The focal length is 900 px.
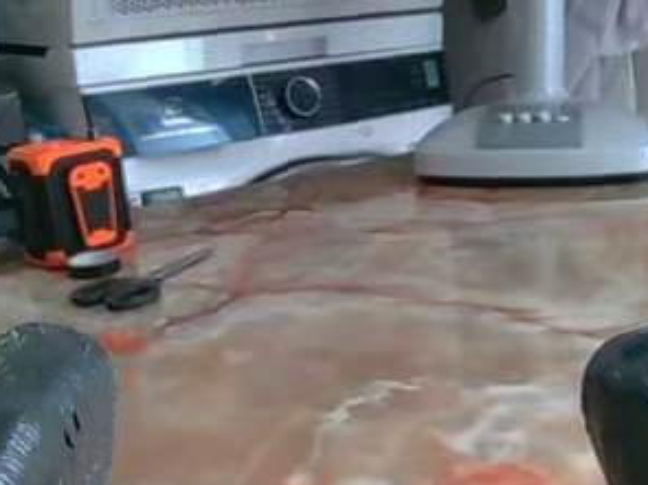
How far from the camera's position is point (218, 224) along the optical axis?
0.804 metres

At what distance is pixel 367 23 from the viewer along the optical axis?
1.250m

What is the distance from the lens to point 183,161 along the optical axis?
3.605ft

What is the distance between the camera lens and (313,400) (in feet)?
1.479

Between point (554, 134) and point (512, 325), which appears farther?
point (554, 134)

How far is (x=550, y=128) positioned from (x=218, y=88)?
0.445 metres

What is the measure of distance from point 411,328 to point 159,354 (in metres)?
0.154

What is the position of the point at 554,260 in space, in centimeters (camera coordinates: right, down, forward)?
(16.7, 1.3, 64.5)

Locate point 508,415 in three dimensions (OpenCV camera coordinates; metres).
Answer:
(0.089, 0.084, 0.422)

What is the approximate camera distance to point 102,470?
0.096 m

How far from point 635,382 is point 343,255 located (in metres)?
0.593

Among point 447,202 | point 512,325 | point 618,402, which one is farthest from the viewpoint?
point 447,202

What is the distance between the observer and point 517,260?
650 mm

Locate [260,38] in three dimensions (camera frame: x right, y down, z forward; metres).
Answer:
(-0.082, -0.262, 1.168)

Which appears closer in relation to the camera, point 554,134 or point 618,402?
point 618,402

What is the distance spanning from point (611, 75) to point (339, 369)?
0.828 m

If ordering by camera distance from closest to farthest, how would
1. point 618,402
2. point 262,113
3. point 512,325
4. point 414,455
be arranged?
1. point 618,402
2. point 414,455
3. point 512,325
4. point 262,113

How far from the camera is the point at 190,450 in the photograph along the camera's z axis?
0.408m

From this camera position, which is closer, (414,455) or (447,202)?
(414,455)

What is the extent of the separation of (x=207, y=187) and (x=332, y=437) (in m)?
0.723

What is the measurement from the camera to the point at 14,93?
1101 mm

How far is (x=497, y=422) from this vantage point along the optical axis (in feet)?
1.372

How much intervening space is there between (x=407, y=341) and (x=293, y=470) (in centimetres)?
15.4
